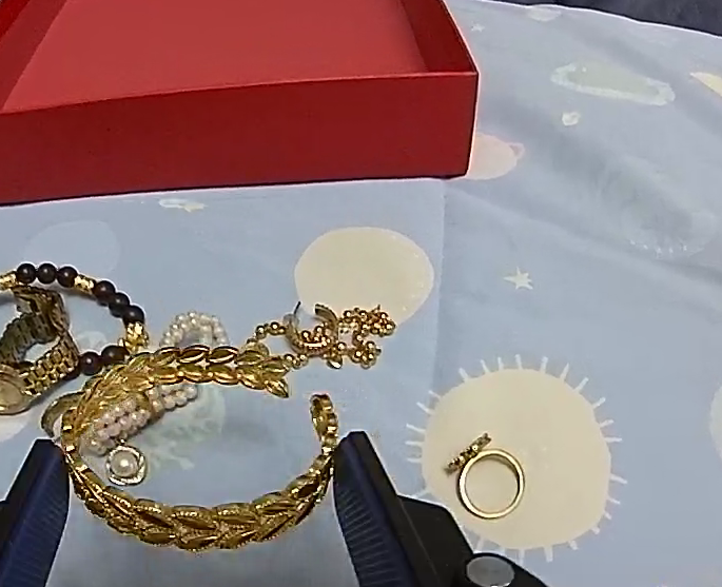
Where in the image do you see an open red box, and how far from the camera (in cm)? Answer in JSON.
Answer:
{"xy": [195, 123], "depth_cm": 23.6}

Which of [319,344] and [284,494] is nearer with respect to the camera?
[284,494]

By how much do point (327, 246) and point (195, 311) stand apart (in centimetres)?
5.6

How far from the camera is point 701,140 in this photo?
29.0 centimetres

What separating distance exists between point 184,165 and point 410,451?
0.144 metres

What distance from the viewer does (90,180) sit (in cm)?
25.2

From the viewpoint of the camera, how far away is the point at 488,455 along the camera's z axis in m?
0.189

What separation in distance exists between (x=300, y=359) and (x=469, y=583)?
138 millimetres

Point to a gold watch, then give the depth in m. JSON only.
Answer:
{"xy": [11, 370], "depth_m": 0.183}

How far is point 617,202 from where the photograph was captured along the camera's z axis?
258mm

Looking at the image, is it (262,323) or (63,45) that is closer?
(262,323)

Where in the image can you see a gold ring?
[489,475]

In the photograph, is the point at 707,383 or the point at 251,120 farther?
the point at 251,120

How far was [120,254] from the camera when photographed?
0.239 m

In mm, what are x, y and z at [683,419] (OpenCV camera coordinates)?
(111, 41, 197)

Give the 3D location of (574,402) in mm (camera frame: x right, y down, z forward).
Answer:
(71, 34, 202)

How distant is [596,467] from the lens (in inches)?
7.36

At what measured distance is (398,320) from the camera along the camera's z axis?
22.2 centimetres

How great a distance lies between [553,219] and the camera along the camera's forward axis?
0.832ft

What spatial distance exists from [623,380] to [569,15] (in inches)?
10.17

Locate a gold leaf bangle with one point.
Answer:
(195, 502)
